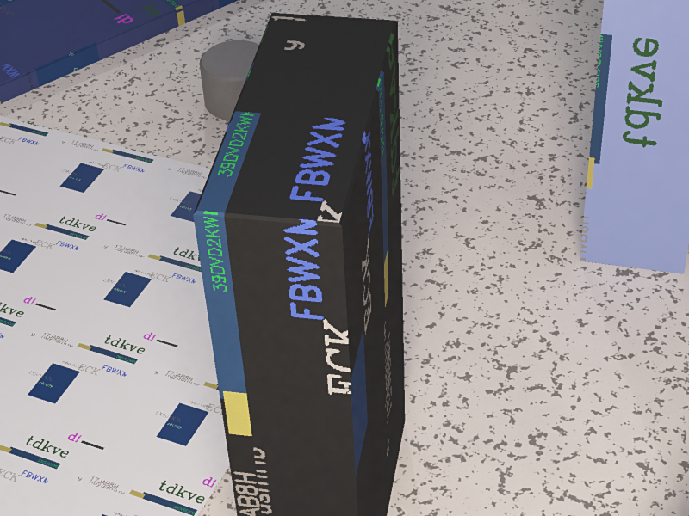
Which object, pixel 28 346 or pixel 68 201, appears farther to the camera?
pixel 68 201

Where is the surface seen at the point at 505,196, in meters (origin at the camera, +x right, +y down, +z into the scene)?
(0.070, -0.027, 0.630)

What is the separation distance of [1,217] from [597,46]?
0.30 m

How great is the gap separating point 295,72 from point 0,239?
263 mm

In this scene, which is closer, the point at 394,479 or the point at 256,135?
the point at 256,135

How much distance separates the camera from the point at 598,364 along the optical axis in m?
0.55

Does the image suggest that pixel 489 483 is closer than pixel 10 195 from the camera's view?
Yes

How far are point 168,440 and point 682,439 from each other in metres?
0.19

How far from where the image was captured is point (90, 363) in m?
0.56

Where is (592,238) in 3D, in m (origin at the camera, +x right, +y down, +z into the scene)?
(0.101, -0.008, 0.586)

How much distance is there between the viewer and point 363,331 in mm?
405

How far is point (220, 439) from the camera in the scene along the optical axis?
0.53 m

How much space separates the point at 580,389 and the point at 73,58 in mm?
315

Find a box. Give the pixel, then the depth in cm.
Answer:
[309, 270], 36.2 cm

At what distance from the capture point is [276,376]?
391mm

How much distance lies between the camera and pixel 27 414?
545mm

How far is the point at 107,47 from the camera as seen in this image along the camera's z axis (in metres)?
0.72

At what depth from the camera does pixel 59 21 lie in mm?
730
